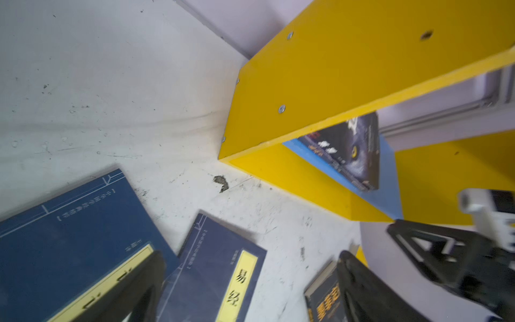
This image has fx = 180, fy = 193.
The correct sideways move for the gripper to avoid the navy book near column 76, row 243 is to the right.
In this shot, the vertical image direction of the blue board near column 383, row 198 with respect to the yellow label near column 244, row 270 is up.
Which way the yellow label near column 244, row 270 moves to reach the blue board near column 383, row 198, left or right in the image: right.
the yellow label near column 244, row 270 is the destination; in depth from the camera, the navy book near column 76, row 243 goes farther
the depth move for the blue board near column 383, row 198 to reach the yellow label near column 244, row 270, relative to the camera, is closer
